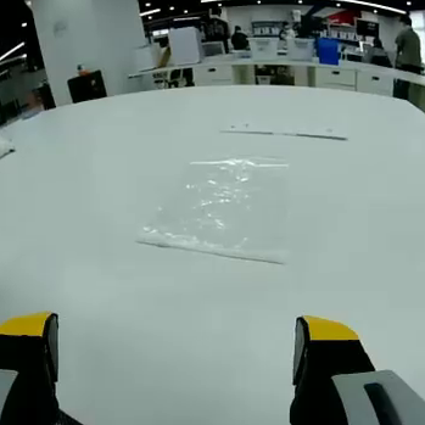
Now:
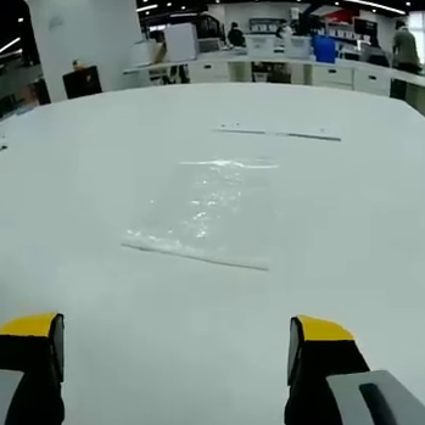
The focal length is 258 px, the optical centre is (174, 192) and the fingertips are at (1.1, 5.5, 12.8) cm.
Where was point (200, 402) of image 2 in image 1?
[212, 399]
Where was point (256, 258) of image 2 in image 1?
[270, 252]
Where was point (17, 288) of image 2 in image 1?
[25, 290]
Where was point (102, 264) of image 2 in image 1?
[116, 263]
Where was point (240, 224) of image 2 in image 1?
[253, 221]
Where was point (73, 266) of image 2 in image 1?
[84, 266]
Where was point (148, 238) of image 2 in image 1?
[165, 235]
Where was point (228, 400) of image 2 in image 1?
[238, 396]
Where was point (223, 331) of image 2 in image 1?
[237, 326]
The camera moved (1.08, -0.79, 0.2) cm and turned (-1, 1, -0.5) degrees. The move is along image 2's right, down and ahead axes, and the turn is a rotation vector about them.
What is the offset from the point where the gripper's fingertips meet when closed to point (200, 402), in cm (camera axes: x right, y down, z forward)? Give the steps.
Match in image 1: (212, 399)
Lens distortion: too large to triangulate
Depth by eye ≈ 14.1 cm
Right of the camera ≈ 1.9 cm
Down from the camera ≈ 15.3 cm
Offset = (right, down, depth) − fingertips = (1.9, 15.3, 14.1) − (1.1, 5.5, 12.8) = (0.8, 9.8, 1.3) cm
Would closing now pinch that exact spot? no
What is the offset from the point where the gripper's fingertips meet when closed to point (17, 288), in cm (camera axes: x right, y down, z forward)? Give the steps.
Match in image 1: (25, 290)
Lens distortion: too large to triangulate
Depth by eye ≈ 25.5 cm
Right of the camera ≈ -19.0 cm
Down from the camera ≈ 11.6 cm
Offset = (right, down, depth) − fingertips = (-19.0, 11.6, 25.5) − (1.1, 5.5, 12.8) = (-20.1, 6.1, 12.7) cm
Would closing now pinch that exact spot? no
